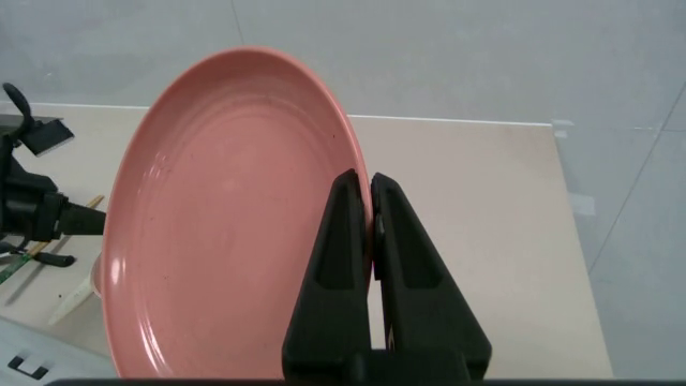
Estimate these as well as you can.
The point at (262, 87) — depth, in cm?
15.5 cm
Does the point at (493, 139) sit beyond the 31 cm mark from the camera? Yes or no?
yes
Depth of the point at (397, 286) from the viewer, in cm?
7.9 cm
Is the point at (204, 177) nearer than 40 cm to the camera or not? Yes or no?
yes
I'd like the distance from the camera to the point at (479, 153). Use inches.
22.8 in
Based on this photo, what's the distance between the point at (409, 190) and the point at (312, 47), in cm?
36.6 cm
